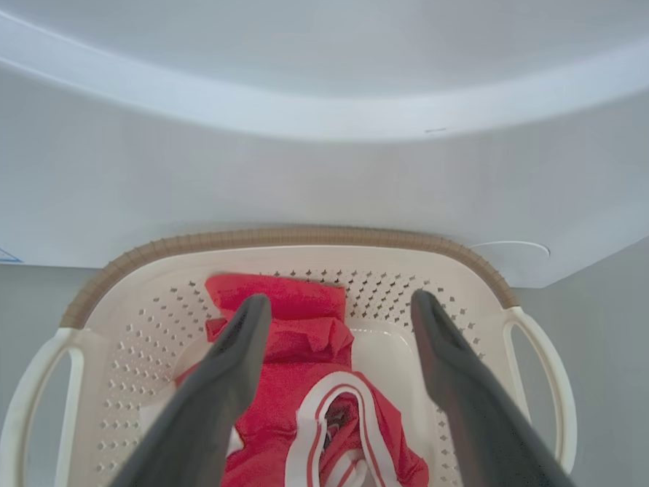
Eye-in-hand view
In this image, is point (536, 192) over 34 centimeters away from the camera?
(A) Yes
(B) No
B
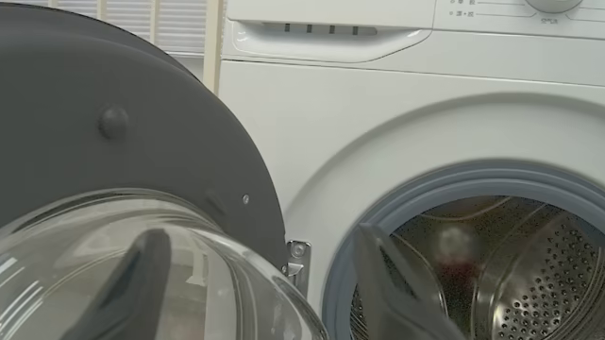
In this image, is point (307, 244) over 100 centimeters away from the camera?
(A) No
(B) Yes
A
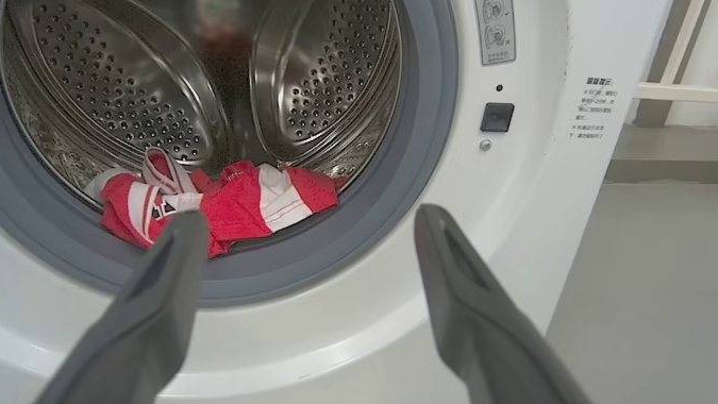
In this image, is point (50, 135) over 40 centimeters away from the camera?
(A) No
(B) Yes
B
